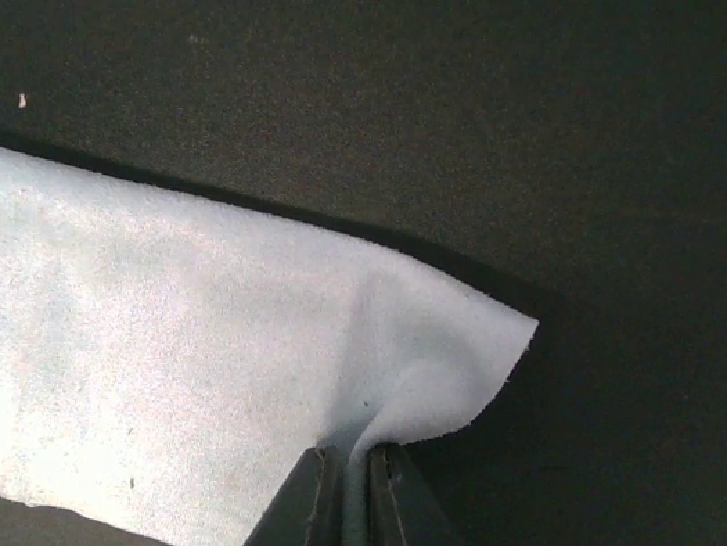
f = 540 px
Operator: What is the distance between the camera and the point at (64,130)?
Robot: About 99 mm.
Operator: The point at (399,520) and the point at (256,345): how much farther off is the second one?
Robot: 28 mm farther.
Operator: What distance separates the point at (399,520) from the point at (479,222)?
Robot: roughly 49 mm
